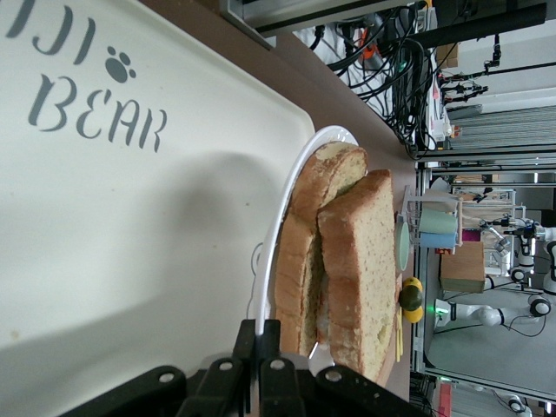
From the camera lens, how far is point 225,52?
0.949ft

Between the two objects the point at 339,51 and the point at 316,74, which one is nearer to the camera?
the point at 316,74

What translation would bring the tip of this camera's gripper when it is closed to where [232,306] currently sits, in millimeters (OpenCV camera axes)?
(-32, 21, 132)

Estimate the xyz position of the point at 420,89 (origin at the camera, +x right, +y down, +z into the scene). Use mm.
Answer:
(436, -383, 1040)

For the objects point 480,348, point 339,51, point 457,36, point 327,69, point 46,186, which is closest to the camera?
point 46,186

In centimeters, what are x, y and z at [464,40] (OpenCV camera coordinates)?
(44.3, -41.5, 80.5)

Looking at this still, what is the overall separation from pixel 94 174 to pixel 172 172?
0.185 feet

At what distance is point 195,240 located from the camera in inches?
10.05

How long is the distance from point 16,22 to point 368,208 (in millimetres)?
196

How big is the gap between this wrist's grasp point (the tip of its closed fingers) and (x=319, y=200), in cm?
7.6

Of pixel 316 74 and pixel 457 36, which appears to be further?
pixel 457 36

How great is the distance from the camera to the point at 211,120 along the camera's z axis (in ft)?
0.890

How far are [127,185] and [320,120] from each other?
1.099ft

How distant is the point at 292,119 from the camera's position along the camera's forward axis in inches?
15.65

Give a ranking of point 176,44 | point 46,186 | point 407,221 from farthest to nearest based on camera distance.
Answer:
1. point 407,221
2. point 176,44
3. point 46,186

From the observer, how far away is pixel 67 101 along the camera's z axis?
17.4cm

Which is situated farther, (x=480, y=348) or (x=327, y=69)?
(x=480, y=348)

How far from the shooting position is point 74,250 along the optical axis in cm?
17.8

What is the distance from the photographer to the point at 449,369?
81.11 inches

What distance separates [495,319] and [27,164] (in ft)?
9.282

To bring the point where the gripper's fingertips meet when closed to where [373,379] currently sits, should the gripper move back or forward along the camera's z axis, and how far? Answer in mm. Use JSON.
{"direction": "forward", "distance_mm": 51}

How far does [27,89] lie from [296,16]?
8.71 inches

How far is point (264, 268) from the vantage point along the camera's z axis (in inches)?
6.26

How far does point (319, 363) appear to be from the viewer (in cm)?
23.5

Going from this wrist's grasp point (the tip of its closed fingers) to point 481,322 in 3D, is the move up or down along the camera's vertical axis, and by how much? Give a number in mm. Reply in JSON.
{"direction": "down", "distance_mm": 733}

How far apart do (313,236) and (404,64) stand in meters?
0.834

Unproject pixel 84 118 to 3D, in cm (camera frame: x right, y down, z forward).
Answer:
(-10.7, -5.1, 18.2)
